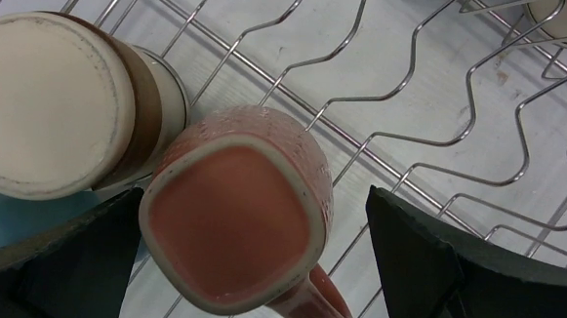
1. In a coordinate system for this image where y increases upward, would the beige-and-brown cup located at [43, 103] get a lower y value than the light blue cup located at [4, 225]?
no
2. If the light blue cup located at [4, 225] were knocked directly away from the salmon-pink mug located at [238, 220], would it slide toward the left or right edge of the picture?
left
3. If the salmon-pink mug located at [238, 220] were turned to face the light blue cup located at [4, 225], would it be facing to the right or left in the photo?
left
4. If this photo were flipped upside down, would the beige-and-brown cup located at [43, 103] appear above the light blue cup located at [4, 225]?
no
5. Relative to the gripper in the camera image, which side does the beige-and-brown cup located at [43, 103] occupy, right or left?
left
